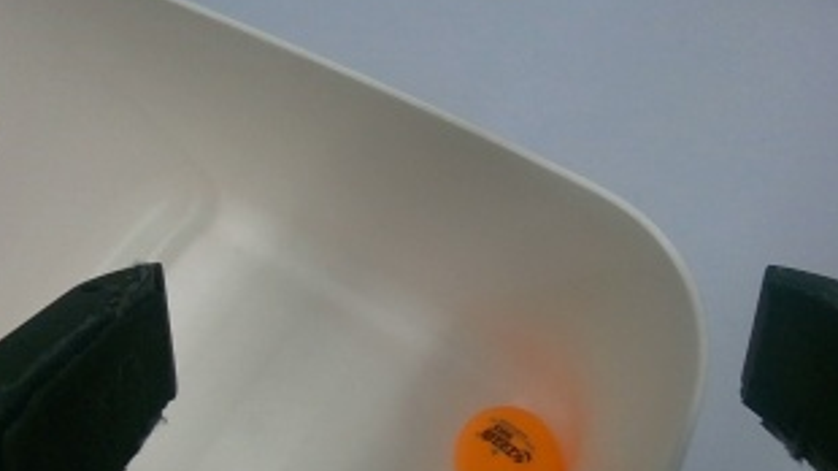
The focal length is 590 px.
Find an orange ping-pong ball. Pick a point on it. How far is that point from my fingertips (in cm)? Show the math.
Where the fingertips would meet: pixel (455, 285), depth ≈ 11.4 cm
Orange ping-pong ball: pixel (506, 456), depth ≈ 23.3 cm
Ahead = object depth - fingertip depth = 23.3 - 11.4 = 11.9 cm
Right of the fingertips ≈ 3.1 cm
Down from the fingertips ≈ 7.6 cm
Distance = √(ahead² + right² + down²) = √(11.9² + 3.1² + 7.6²) = 14.5 cm
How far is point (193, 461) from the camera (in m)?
0.26
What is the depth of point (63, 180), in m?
0.26
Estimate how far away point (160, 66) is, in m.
0.21
